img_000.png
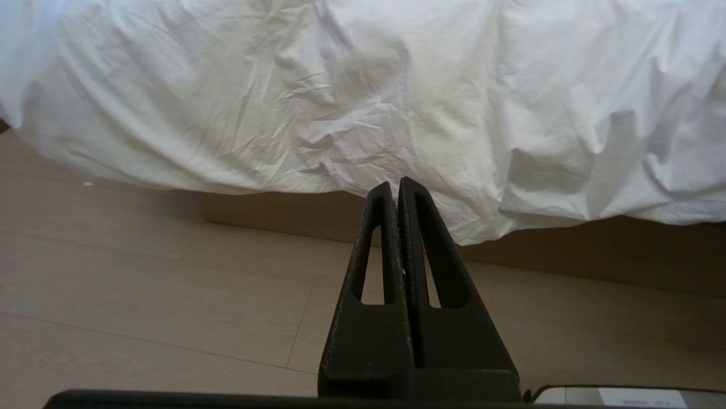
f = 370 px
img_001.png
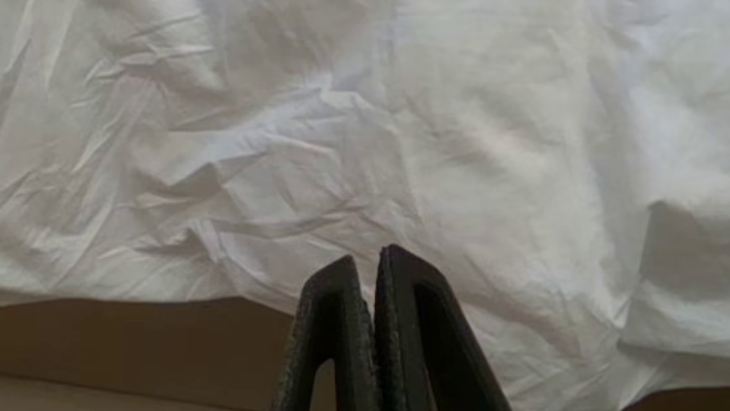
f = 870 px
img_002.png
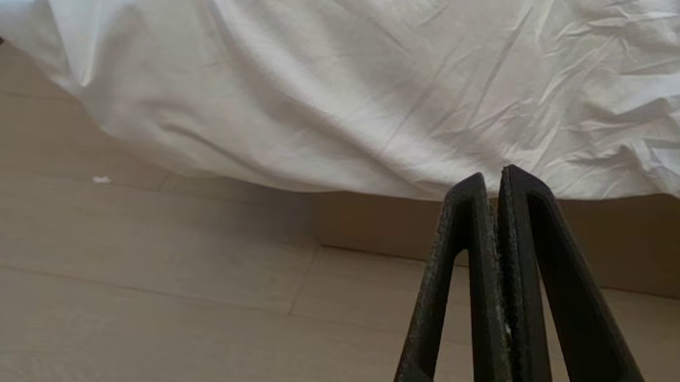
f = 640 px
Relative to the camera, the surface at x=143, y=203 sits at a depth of 1115 mm.
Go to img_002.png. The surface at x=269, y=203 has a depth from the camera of 1077 mm.
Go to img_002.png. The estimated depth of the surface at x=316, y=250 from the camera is 995 mm.
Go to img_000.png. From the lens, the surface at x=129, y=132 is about 588 mm away.
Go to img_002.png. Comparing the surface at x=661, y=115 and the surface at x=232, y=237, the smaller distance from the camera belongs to the surface at x=661, y=115.
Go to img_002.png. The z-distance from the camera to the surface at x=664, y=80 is 500 mm.
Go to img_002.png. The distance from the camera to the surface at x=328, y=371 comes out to 842 mm.
